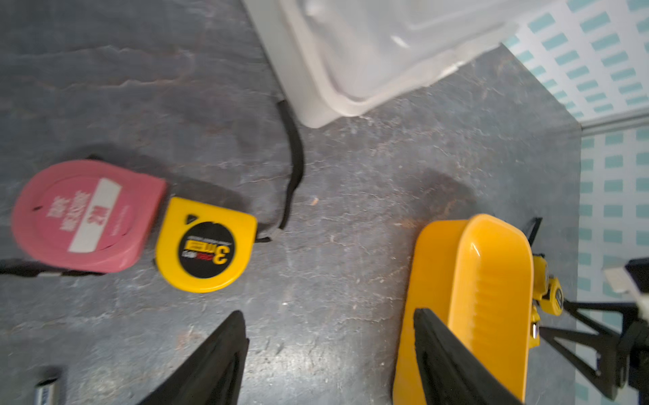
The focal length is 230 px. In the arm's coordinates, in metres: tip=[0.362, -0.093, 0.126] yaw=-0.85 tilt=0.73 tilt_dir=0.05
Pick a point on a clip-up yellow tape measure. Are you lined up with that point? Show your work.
Clip-up yellow tape measure: at (208, 235)
Going straight down, the gripper lands at: (263, 270)
Gap right in the image ≈ -0.044 m
Gap up in the image ≈ 0.030 m
Image right, in the arm's axes = (cos(yaw), sin(yaw)) = (cos(-0.85), sin(-0.85)) = (0.660, -0.751)
Image up, in the arm's axes = (-sin(yaw), cos(yaw)) = (0.751, 0.660)
Move = gap right × image right + gap up × image up = -0.044 × (0.660, -0.751) + 0.030 × (0.751, 0.660) = (-0.007, 0.053) m
New position = tip + move = (0.362, -0.093) + (-0.007, 0.053) = (0.355, -0.040) m
Length of the move = √((-0.007)² + 0.053²) = 0.053 m
Lined up (within 0.02 m)? 0.053 ≥ 0.02, so no
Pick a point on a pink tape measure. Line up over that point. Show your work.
Pink tape measure: at (86, 206)
Going straight down, the gripper lands at: (263, 270)
Gap right in the image ≈ -0.106 m
Gap up in the image ≈ 0.049 m
Image right, in the arm's axes = (cos(yaw), sin(yaw)) = (cos(-0.85), sin(-0.85)) = (0.660, -0.751)
Image up, in the arm's axes = (-sin(yaw), cos(yaw)) = (0.751, 0.660)
Move = gap right × image right + gap up × image up = -0.106 × (0.660, -0.751) + 0.049 × (0.751, 0.660) = (-0.033, 0.112) m
New position = tip + move = (0.362, -0.093) + (-0.033, 0.112) = (0.329, 0.019) m
Length of the move = √((-0.033)² + 0.112²) = 0.117 m
Lined up before the move (within 0.02 m)? 0.117 ≥ 0.02, so no
